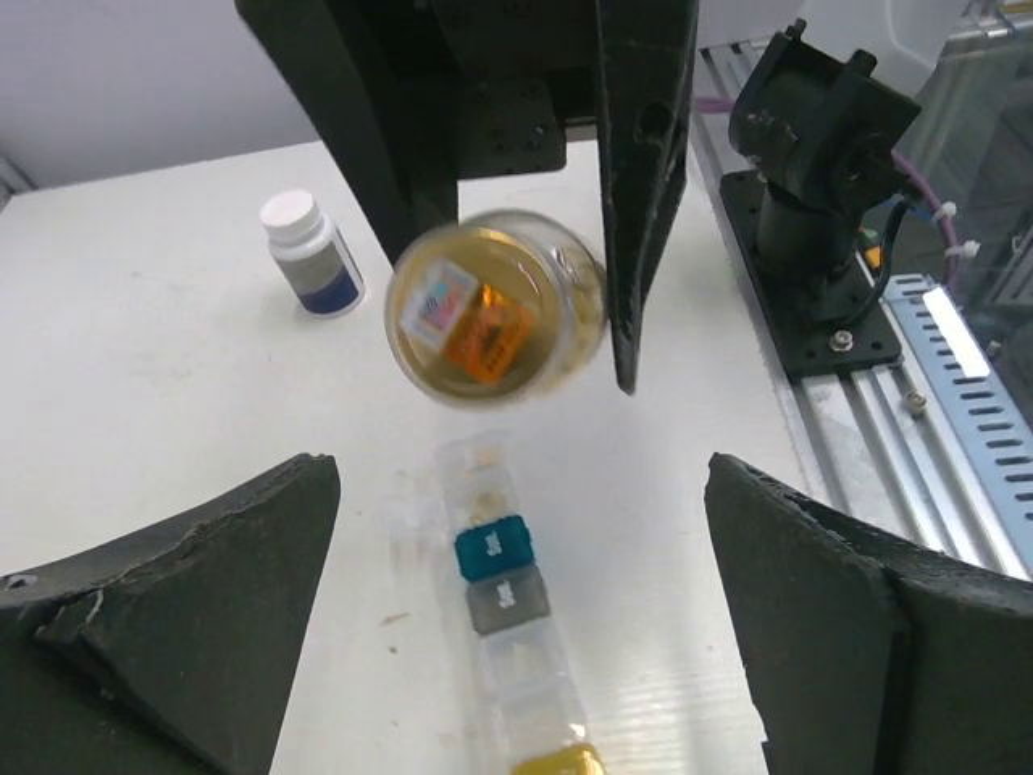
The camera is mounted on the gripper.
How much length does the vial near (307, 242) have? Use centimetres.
9.3 cm

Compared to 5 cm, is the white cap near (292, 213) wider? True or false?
false

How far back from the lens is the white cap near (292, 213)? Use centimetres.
42.4 cm

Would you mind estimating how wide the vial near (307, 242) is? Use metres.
0.048 m

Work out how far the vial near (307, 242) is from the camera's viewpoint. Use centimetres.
43.3 cm

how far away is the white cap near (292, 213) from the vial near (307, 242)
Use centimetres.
2.1 cm

